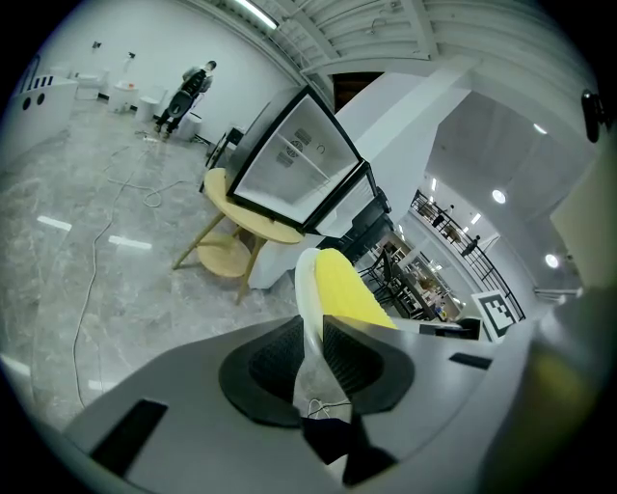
Operator: what is distance between the corn seen at 347,289 and the fridge seen at 299,165
Measure in mm.
Robot: 766
Operator: Work out how far the corn seen at 347,289 is from the camera's viewpoint. Measure in mm.
Robot: 134
Operator: Nearer to camera: the fridge seen at 299,165, or point 333,301?
Robot: point 333,301
Operator: Work out how far point 227,209 is from point 224,194. Measure in mm.
Robot: 108
Operator: How far does the camera sit from point 228,307, in mm?
Robot: 906
Operator: How far is point 316,321 from where the picture was taken, in mm?
Robot: 117
